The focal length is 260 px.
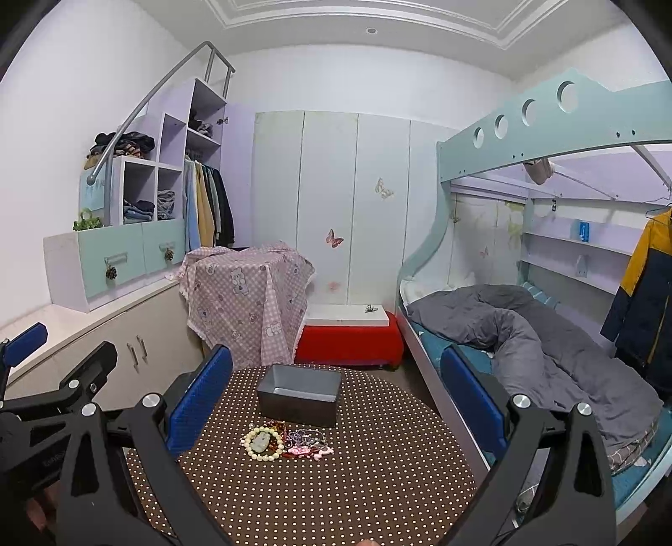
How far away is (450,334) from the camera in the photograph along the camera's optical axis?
1273 millimetres

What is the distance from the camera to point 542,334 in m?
0.984

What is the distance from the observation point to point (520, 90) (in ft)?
5.017

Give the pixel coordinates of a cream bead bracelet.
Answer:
[263, 443]

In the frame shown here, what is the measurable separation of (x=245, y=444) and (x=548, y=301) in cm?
211.1

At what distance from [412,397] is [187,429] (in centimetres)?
51.1

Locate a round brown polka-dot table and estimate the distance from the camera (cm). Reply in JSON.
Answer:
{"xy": [378, 483], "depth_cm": 28.2}

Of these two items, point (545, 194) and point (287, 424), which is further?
point (545, 194)

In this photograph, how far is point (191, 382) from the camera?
7.7 centimetres

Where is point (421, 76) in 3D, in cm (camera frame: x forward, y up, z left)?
(155.6, 159.6, -69.2)

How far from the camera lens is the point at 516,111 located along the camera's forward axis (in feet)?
2.359

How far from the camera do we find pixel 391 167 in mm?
1729

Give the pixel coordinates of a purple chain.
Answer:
(309, 438)

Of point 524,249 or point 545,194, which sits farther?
point 524,249

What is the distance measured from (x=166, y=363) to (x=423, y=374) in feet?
4.144

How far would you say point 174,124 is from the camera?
1.080 m

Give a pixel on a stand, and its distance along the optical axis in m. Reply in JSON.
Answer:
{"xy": [248, 303], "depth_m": 1.179}

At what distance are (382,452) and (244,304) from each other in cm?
99.0

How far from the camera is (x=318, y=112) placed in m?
1.638

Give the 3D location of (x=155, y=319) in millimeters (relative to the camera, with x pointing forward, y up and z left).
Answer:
(901, -192, 766)

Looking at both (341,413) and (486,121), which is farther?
(486,121)

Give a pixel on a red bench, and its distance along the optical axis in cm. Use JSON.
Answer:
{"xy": [349, 340], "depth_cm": 163.9}

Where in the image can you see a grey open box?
[299, 394]
